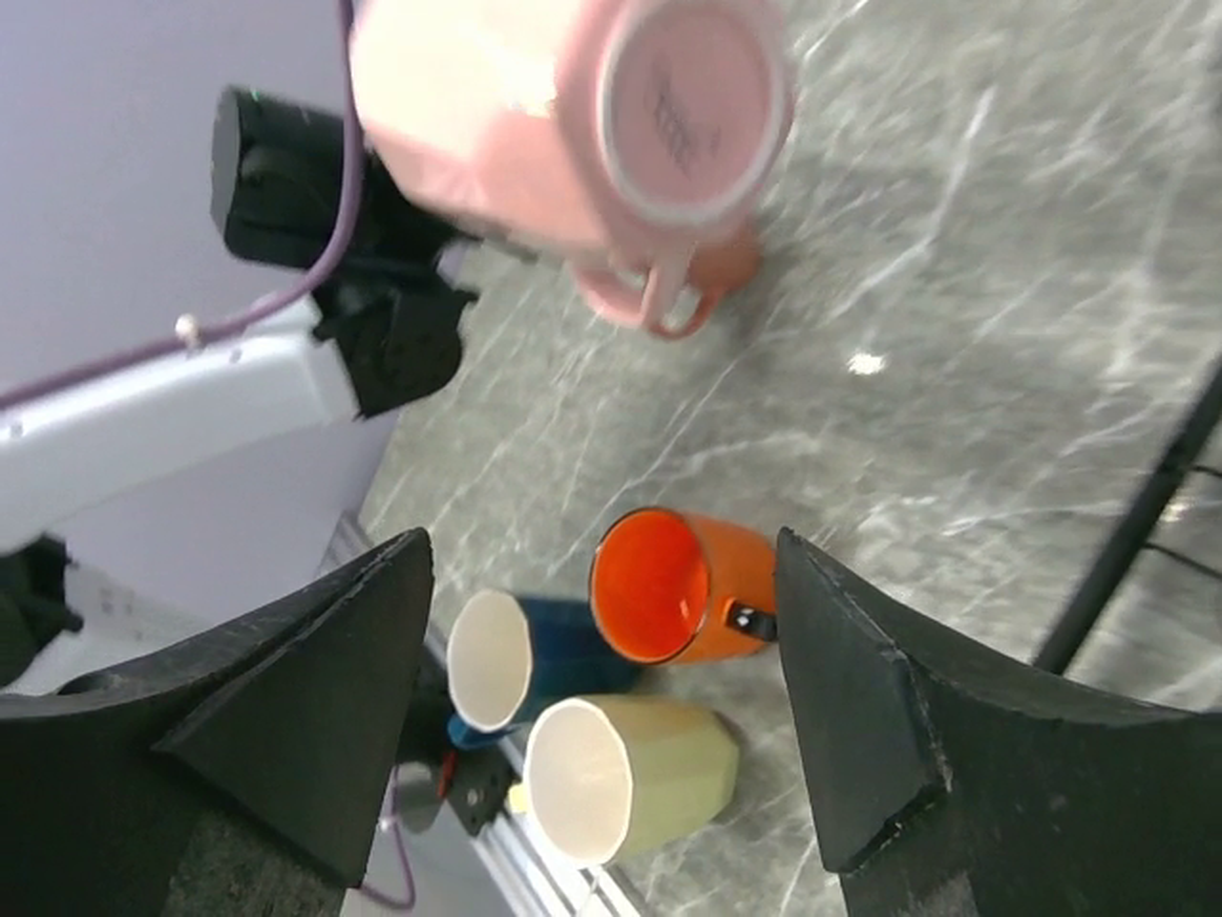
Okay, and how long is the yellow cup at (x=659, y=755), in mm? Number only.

121

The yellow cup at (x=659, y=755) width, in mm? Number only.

78

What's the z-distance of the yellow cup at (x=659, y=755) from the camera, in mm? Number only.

387

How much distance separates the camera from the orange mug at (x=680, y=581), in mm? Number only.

466

